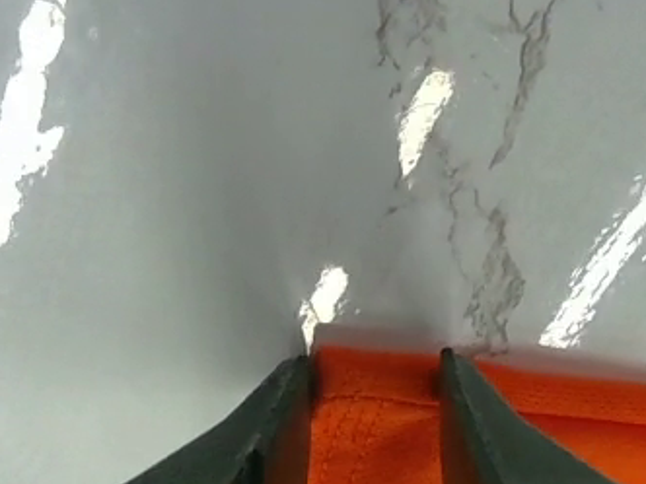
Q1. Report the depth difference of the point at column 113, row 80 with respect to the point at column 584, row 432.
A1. My estimate is -4 centimetres.

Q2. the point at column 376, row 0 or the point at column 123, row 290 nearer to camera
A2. The point at column 376, row 0 is nearer.

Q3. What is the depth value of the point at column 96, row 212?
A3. Around 13 centimetres.

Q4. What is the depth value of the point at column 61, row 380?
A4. I'd estimate 15 centimetres.

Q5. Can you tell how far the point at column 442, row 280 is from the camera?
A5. That's 14 centimetres.

